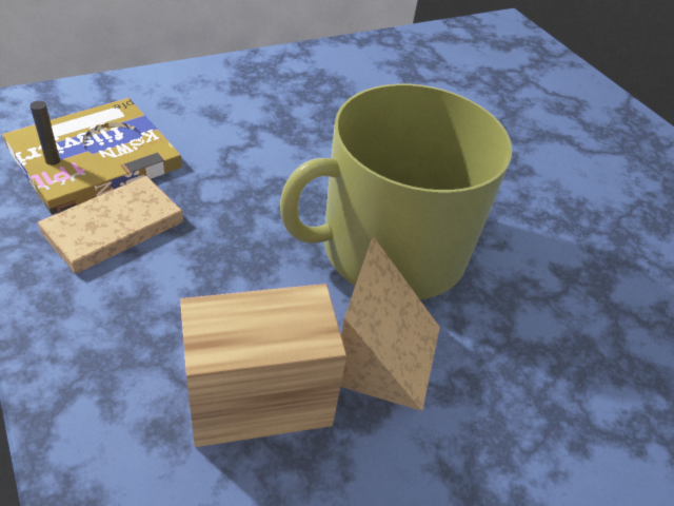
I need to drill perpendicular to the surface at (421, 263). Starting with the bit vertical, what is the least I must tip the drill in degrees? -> 88 deg
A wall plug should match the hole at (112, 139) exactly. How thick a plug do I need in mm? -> 40 mm
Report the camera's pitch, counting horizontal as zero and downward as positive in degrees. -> 46 deg
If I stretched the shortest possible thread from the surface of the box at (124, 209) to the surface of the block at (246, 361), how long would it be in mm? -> 95 mm
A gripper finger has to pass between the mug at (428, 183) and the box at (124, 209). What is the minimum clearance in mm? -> 73 mm
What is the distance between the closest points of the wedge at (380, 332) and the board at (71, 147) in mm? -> 164 mm
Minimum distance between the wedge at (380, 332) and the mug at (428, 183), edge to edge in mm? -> 8 mm
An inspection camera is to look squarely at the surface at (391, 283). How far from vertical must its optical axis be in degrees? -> 49 deg
